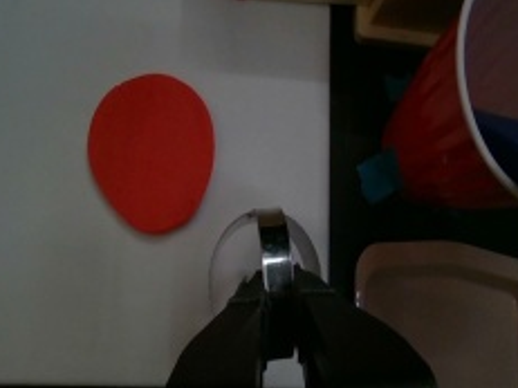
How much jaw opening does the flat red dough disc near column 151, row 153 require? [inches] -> 3.0 in.
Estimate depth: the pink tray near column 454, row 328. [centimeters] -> 24.0 cm.
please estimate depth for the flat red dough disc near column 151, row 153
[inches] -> 8.6 in.
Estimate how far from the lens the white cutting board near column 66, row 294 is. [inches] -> 8.4 in.
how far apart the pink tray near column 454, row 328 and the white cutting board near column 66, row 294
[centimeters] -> 25.5 cm.
